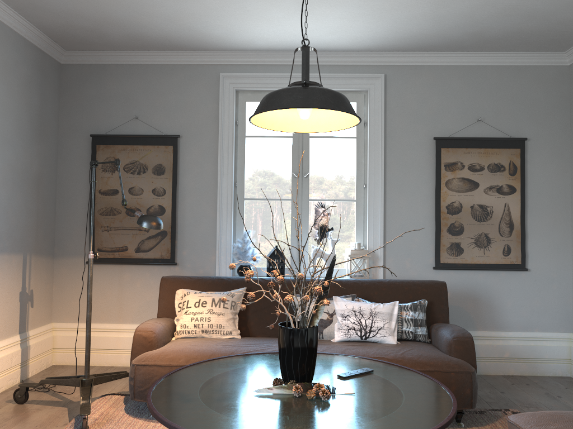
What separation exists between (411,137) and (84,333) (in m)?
3.31

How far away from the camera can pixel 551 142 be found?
427 centimetres

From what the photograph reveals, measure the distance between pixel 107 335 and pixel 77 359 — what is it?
0.32 metres

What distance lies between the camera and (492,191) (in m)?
4.23

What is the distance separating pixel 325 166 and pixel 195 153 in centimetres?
115

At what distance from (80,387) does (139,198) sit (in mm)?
1743

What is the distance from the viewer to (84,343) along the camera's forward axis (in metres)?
4.27

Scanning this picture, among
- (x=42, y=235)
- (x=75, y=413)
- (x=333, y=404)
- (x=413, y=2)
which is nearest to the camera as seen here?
(x=333, y=404)

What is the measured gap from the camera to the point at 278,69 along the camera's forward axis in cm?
437

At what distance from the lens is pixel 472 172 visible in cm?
424

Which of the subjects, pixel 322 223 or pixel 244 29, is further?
pixel 322 223

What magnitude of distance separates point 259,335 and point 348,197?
1.47 m

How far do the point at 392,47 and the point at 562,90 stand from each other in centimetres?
154

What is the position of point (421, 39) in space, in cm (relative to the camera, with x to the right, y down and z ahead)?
(109, -138, 399)

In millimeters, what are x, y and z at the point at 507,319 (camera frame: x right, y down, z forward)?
(1875, 918, 4214)

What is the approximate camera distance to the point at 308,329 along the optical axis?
2.13m

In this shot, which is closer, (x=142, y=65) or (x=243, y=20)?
(x=243, y=20)

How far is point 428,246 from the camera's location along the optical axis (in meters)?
4.26

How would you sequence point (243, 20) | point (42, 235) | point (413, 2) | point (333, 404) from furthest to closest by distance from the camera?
point (42, 235)
point (243, 20)
point (413, 2)
point (333, 404)

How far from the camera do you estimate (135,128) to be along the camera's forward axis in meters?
4.39

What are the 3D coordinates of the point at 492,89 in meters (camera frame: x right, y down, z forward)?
(1.79, -1.06, 4.31)

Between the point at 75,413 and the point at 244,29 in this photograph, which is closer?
the point at 75,413

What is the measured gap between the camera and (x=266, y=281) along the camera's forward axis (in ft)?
12.2
